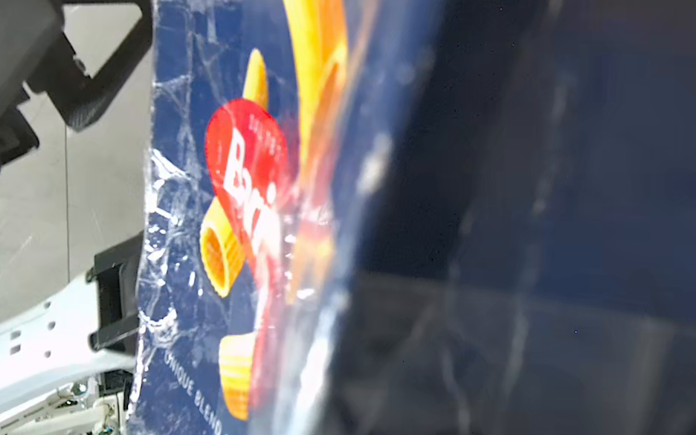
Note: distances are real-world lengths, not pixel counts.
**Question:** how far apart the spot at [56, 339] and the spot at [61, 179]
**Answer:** 0.330 m

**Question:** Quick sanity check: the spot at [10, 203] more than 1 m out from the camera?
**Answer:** no

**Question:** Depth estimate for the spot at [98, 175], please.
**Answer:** 0.659 m

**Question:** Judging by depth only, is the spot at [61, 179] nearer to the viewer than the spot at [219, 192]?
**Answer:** no

